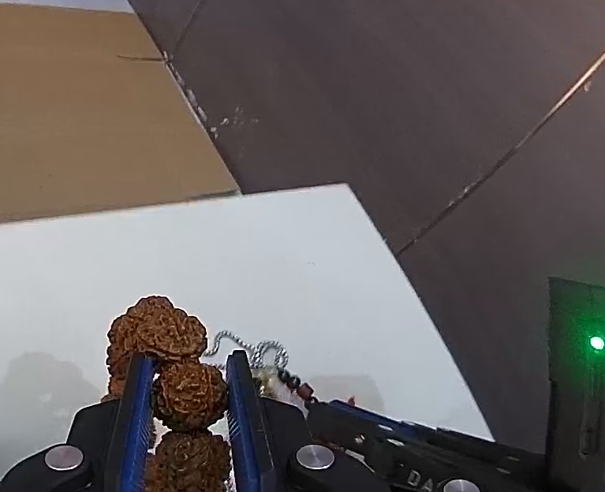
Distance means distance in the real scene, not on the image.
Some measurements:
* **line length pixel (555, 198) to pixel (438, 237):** 21 centimetres
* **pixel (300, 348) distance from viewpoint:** 29 centimetres
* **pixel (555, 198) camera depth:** 62 centimetres
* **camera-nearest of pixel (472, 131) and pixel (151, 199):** pixel (472, 131)
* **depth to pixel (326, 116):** 87 centimetres
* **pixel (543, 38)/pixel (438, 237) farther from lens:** pixel (438, 237)
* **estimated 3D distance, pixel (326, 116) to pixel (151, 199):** 37 centimetres
